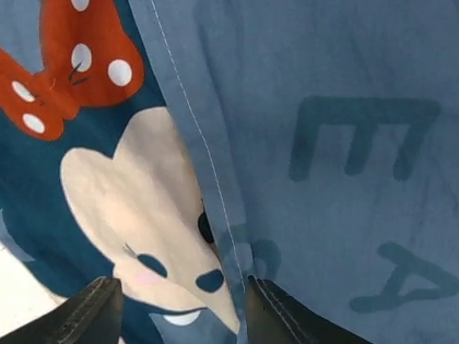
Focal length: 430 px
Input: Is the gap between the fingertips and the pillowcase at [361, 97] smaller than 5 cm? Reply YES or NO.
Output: NO
